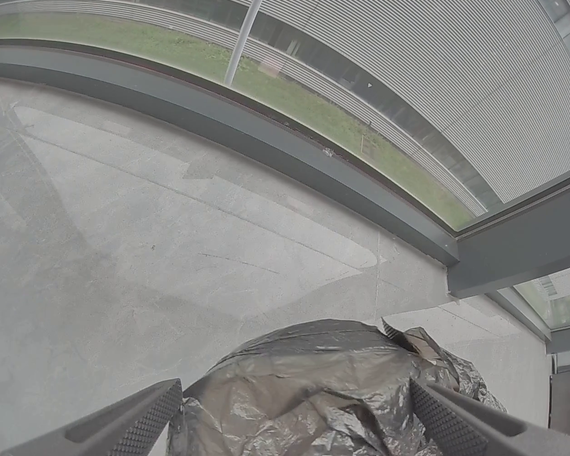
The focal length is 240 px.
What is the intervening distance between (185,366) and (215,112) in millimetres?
362

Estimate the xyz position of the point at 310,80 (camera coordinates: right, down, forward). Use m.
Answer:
(0.038, -0.236, 0.349)

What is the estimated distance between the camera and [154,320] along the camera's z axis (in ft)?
0.789

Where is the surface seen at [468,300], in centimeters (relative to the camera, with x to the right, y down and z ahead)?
(52.3, 18.7, 54.0)

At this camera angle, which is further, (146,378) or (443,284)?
(443,284)

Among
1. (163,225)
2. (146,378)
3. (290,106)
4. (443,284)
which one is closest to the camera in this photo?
(146,378)

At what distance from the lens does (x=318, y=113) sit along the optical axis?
395mm

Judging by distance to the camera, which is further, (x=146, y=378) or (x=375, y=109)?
(x=375, y=109)

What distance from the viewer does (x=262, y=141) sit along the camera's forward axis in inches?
14.55

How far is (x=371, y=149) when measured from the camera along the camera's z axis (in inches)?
17.03

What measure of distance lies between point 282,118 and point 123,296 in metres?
0.370

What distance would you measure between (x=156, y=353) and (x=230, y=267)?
142mm

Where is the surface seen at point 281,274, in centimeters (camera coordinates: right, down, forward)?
(-0.5, 6.6, 33.3)

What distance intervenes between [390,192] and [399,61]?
9.95 inches

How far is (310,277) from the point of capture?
0.350 metres

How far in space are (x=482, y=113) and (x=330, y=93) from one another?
0.257 meters

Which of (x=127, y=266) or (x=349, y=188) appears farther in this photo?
(x=349, y=188)

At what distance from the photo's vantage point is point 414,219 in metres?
0.469

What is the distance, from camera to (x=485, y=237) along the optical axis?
18.36 inches

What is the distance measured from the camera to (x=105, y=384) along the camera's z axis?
0.186 meters

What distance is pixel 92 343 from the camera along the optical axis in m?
0.200

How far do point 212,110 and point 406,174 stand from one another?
38.7 cm

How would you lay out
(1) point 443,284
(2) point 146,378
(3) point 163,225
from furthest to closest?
(1) point 443,284 > (3) point 163,225 > (2) point 146,378
